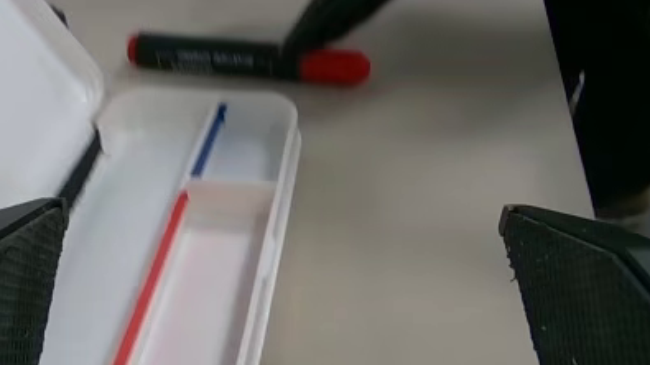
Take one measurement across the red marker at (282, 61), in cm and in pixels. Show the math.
True span ≈ 12.3 cm
Endpoints: (127, 49), (368, 69)
Span in the image = √((368 - 127)² + (69 - 49)²) = 242 px
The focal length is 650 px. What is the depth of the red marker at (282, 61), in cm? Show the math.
Distance from the camera = focal length × true span / span in the image = 650 × 12.3 / 242 = 33.0 cm
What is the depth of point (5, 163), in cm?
23.7
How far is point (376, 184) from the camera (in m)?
0.261
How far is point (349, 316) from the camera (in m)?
0.213
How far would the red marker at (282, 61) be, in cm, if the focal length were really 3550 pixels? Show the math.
Distance from the camera = focal length × true span / span in the image = 3550 × 12.3 / 242 = 180.4 cm
